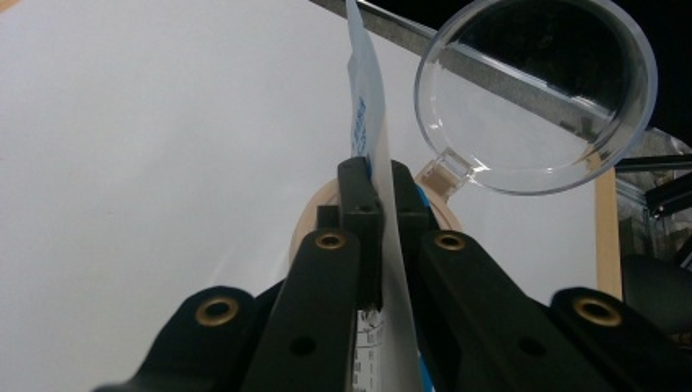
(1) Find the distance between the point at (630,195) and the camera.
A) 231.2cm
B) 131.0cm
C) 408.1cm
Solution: B
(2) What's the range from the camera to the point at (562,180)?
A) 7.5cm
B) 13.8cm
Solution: B
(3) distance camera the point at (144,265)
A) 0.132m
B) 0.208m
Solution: B
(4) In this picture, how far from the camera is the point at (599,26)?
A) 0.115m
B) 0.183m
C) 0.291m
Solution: A
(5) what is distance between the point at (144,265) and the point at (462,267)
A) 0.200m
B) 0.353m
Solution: A
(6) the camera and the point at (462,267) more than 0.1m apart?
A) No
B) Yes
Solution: A
